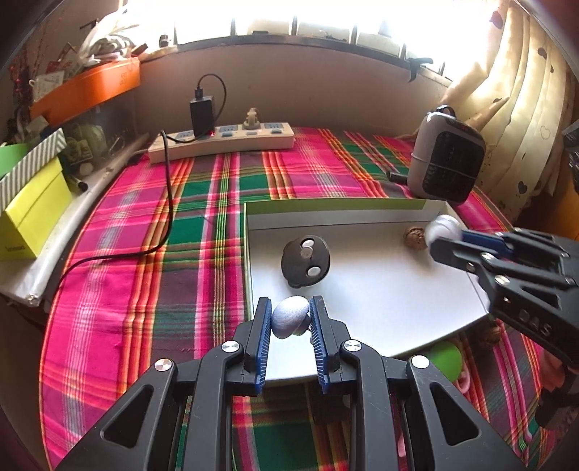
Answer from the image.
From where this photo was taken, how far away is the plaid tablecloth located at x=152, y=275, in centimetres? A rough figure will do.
17 centimetres

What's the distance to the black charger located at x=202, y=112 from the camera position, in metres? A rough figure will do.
0.29 metres

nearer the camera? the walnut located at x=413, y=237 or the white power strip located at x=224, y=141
the walnut

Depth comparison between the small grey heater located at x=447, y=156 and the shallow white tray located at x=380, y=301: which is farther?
the small grey heater

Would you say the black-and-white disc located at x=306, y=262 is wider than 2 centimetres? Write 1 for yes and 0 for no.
1

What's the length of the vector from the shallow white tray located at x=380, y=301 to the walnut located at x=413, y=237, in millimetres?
78 millimetres

